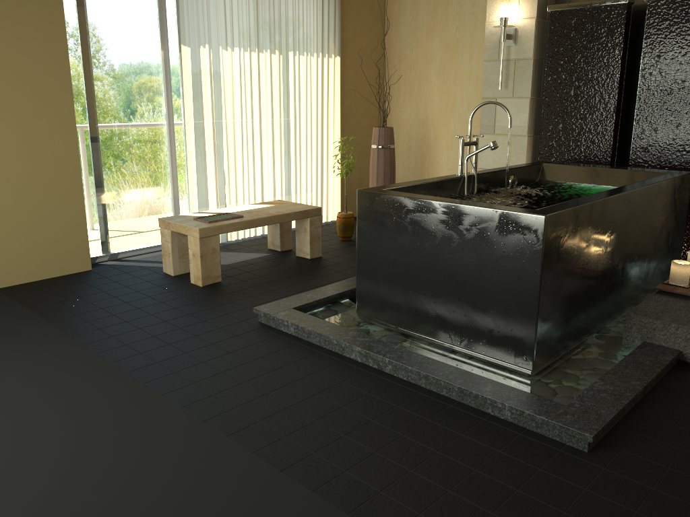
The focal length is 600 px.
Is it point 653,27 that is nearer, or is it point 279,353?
point 279,353

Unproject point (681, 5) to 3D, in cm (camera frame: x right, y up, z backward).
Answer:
(230, 166, -408)

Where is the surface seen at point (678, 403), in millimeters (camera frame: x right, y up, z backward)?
(1375, -635, -2460)

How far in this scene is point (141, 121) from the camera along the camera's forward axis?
4661 mm

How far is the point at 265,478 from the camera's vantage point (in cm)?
197

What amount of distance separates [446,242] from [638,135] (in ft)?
8.01

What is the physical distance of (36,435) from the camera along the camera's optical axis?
223cm

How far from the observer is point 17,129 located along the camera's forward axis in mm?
3879

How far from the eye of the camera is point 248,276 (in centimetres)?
423

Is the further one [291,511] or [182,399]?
[182,399]

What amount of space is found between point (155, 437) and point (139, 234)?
2.88 m

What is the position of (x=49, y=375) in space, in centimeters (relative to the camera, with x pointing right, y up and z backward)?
(-134, -57, -271)

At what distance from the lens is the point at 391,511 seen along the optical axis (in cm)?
181

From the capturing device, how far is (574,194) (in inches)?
148

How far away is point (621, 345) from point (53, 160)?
3.71 metres

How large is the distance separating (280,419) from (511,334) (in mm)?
1092

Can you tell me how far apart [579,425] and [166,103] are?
3914 millimetres

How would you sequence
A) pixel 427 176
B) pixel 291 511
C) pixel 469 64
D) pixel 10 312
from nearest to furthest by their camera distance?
pixel 291 511, pixel 10 312, pixel 469 64, pixel 427 176

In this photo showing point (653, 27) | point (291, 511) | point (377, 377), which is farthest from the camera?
point (653, 27)

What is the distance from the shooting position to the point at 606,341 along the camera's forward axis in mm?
3057

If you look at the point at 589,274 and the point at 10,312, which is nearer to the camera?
the point at 589,274

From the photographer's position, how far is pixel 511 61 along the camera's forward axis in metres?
4.98

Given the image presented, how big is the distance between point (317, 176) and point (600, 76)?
8.61 ft
